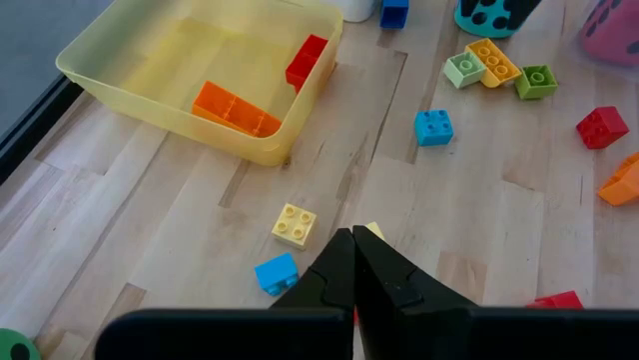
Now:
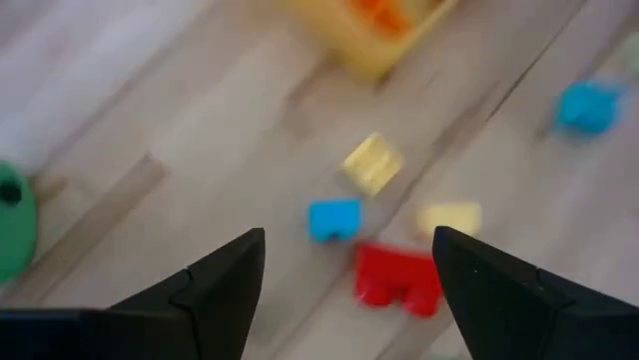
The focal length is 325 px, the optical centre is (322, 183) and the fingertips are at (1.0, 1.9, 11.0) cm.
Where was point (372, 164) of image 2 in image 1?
[293, 224]
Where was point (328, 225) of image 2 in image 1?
[273, 278]
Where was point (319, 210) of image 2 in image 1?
[260, 269]
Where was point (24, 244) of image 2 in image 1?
out of view
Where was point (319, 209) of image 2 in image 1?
[260, 268]
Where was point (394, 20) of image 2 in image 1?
[273, 124]
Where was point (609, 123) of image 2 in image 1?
[452, 133]
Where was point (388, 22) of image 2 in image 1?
[271, 126]
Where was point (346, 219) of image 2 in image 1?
[285, 269]
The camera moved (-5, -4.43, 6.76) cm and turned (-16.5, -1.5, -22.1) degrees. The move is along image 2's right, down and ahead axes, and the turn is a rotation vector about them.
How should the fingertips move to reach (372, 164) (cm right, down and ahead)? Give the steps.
In image 1: (293, 224)
Lens distortion: small
With the camera's turn undone = (293, 224) rotated by (16.5, 1.5, 22.1) degrees = (306, 120)
Shift in x = 306 - 372 = -66 px
Pixels from centre = 306 - 322 = -16 px
Depth = (focal length * move right - pixels from centre * move ahead) / shift = (325 * (-5) - (-16) * 6.76) / (-66) = (-1625 - (-108.16)) / (-66) = -1516.84 / (-66) = 23.0 cm
Right of the camera = (x - centre x) * depth / focal length = (372 - 322) * 23.0 / 325 = 3.5 cm
Down from the camera = (y - centre y) * depth / focal length = (164 - 183) * 23.0 / 325 = -1.3 cm
From the fingertips = (right, down, depth) - fingertips = (3.5, -1.3, 23.0) - (1.0, 1.9, 11.0) = (2.5, -3.2, 12.0) cm
Between the fingers? no
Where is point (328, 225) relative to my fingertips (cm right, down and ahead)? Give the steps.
In image 1: (273, 278)
Lens distortion: small
With the camera's turn undone = (273, 278) rotated by (16.5, 1.5, 22.1) degrees = (270, 161)
Shift in y = 161 - 225 = -64 px
Pixels from centre = 161 - 183 = -22 px
Depth = (focal length * move down - pixels from centre * move ahead) / shift = (325 * (-4.43) - (-22) * 6.76) / (-64) = (-1439.75 - (-148.72)) / (-64) = -1291.03 / (-64) = 20.2 cm
Right of the camera = (x - centre x) * depth / focal length = (328 - 322) * 20.2 / 325 = 0.4 cm
Down from the camera = (y - centre y) * depth / focal length = (225 - 183) * 20.2 / 325 = 2.6 cm
From the fingertips = (right, down, depth) - fingertips = (0.4, 2.6, 20.2) - (1.0, 1.9, 11.0) = (-0.6, 0.7, 9.2) cm
Between the fingers? no
